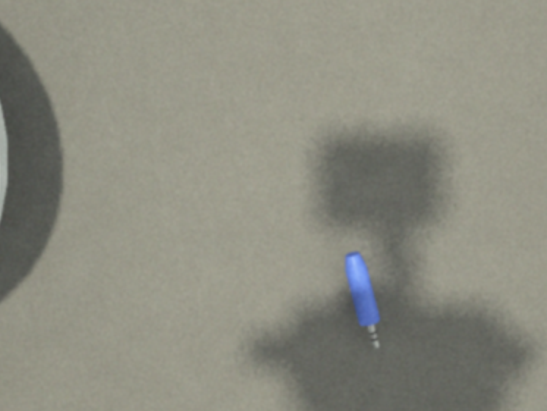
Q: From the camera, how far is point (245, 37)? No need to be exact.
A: 32 centimeters
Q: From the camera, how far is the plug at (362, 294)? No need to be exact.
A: 34 centimeters
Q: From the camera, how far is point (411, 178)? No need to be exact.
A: 34 centimeters
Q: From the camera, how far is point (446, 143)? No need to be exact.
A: 33 centimeters
